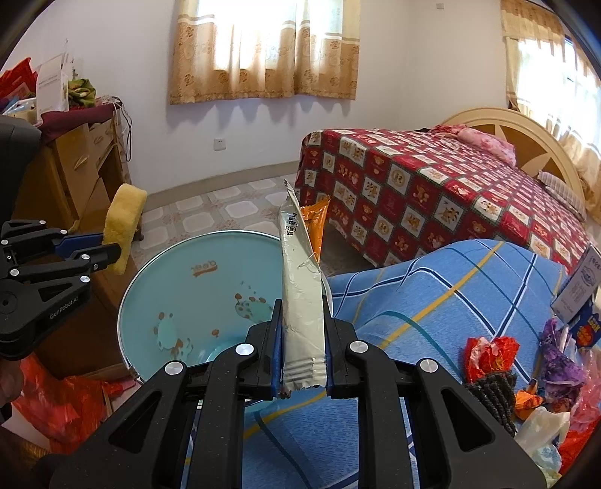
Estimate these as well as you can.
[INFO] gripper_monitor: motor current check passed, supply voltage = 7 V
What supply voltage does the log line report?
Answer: The log line reports a supply voltage of 7 V.
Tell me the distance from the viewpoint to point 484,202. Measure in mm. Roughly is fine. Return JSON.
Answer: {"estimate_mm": 479}
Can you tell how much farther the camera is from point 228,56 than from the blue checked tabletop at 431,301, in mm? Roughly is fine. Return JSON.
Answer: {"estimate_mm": 869}
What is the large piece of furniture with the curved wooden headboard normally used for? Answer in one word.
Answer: Sleeping
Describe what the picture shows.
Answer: A black gripper holds a long silvery wrapper near a round light blue tub, with a blue striped cloth, a pile of colourful wrappers, a bed and curtained windows around it.
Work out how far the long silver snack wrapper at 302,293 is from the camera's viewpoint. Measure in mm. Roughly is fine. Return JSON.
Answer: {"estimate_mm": 105}
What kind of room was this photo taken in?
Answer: It was taken in a bedroom.
